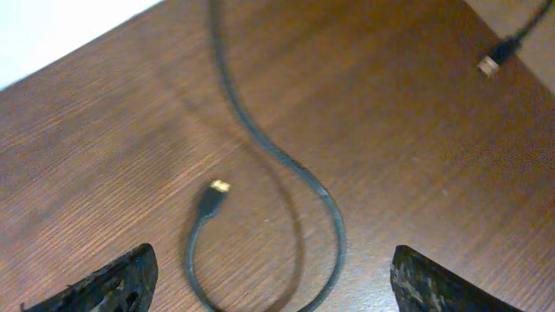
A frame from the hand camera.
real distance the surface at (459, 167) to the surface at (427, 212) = 0.05 m
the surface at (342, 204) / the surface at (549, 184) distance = 0.19 m
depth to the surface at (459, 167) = 0.24 m
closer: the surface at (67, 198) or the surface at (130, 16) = the surface at (67, 198)
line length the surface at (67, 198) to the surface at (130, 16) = 0.16 m
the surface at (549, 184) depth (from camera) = 0.25 m
